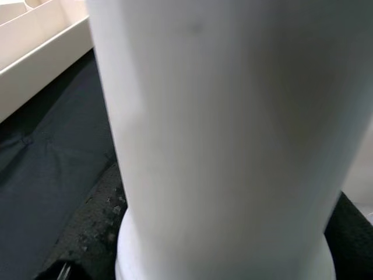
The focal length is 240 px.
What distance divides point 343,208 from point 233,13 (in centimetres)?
6.0

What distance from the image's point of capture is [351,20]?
0.04m

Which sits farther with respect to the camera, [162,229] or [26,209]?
[26,209]

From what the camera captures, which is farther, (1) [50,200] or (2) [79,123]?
(2) [79,123]

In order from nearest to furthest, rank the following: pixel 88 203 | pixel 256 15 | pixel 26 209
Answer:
pixel 256 15
pixel 88 203
pixel 26 209

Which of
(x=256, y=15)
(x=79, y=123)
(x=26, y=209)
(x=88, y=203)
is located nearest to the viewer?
(x=256, y=15)

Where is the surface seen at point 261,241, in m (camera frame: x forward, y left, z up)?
(0.065, -0.020, -0.028)

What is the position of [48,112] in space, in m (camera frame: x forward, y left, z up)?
(0.209, 0.124, 0.023)

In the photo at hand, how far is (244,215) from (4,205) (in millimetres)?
165

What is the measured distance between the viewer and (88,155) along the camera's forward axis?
0.592 ft

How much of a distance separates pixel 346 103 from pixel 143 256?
0.236ft

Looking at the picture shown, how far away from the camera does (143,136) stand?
6.0cm

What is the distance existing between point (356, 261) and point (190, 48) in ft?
0.22

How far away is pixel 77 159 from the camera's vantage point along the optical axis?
17.8 centimetres

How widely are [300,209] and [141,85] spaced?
0.05 meters

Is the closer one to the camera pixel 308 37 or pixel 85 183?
pixel 308 37

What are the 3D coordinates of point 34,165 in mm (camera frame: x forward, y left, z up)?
(175, 114, -20)

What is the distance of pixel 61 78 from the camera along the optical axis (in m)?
0.24

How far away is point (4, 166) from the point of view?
17.3 cm

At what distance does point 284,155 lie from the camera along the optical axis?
0.181ft

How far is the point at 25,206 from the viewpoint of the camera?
0.15m

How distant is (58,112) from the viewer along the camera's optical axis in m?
0.21

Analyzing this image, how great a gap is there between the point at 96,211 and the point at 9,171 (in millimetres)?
149
